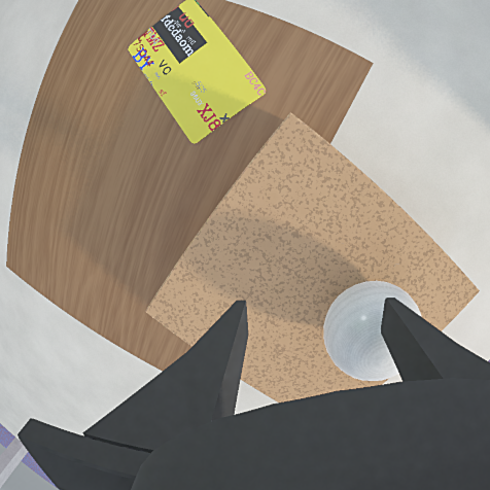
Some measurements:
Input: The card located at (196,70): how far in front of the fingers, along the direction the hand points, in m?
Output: 0.090
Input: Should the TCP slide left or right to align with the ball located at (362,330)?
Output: right
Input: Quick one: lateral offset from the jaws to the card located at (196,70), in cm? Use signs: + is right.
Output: -6.4
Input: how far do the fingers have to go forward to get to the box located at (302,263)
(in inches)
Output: 1.6
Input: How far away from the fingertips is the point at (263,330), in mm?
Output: 57
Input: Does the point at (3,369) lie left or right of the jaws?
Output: left
